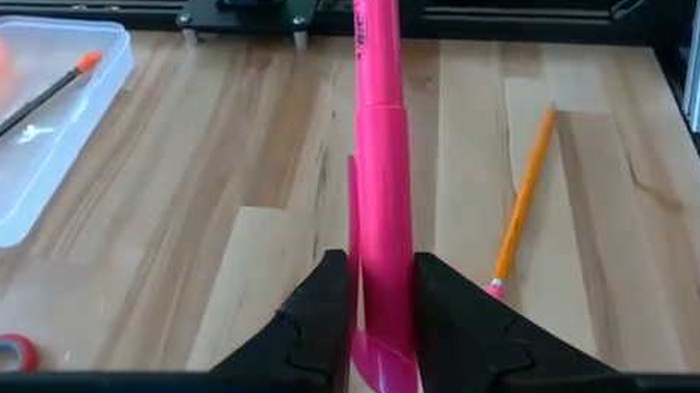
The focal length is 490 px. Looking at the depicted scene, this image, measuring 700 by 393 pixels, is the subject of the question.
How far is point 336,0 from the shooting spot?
0.459 metres

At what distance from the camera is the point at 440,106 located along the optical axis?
15.39 inches

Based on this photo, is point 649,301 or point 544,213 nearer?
point 649,301

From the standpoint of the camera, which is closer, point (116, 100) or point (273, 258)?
point (273, 258)

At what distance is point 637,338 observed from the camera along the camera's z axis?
26.7 cm

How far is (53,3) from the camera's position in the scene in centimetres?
49.5

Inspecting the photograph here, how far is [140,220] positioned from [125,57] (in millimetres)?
169

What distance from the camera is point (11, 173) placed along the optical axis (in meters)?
0.366

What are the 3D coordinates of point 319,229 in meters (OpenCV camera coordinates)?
(-0.020, 0.022, 0.322)

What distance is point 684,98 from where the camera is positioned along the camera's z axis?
373 mm

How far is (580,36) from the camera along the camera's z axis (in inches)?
16.81

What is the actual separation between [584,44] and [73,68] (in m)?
0.465

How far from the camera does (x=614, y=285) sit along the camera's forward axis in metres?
0.286

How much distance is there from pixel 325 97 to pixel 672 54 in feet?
0.974

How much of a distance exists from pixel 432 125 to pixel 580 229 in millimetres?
130

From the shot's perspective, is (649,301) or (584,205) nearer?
(649,301)

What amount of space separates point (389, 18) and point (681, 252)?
0.929 ft

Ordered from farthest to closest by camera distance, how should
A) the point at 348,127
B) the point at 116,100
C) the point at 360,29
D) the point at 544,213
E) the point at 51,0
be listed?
the point at 51,0 > the point at 116,100 > the point at 348,127 > the point at 544,213 > the point at 360,29

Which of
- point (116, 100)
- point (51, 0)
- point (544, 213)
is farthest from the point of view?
point (51, 0)

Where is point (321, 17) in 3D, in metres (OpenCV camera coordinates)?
(-0.027, -0.166, 0.449)

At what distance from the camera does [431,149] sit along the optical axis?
36.2 centimetres

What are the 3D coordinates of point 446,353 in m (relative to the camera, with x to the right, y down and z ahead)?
(0.015, 0.025, 0.079)

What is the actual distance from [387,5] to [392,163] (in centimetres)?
3.5
